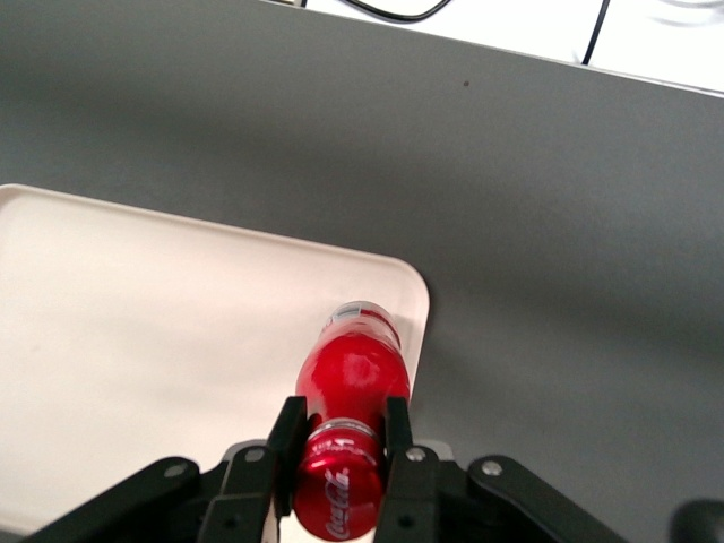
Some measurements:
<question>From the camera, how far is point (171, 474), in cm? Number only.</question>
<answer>10.1</answer>
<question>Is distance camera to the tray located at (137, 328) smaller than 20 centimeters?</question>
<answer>no</answer>
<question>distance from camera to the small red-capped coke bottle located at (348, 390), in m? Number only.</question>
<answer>0.147</answer>
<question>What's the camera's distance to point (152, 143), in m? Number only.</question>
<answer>0.349</answer>
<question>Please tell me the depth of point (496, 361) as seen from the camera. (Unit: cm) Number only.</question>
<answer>33.2</answer>
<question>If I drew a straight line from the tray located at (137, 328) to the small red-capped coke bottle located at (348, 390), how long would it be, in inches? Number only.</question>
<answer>10.2</answer>
